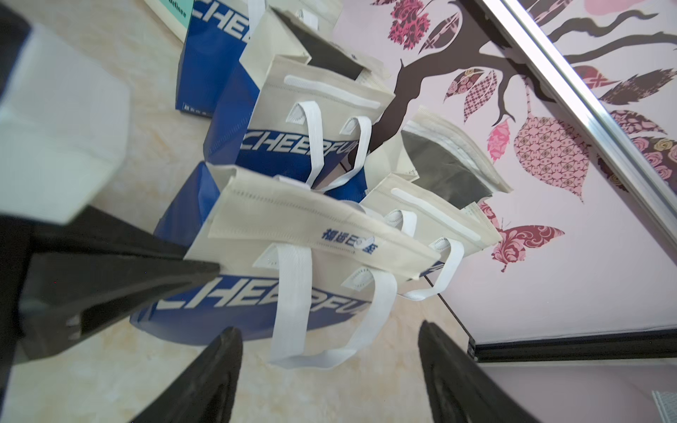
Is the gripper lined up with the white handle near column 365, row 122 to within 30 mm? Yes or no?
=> No
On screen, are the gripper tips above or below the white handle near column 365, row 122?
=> Below
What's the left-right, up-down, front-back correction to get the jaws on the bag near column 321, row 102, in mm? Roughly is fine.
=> 14 mm to the left, 62 mm up, 248 mm forward
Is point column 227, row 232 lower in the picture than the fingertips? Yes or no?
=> No
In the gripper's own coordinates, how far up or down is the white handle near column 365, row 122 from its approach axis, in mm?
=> 35 mm up
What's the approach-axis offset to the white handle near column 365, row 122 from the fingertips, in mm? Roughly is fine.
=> 274 mm
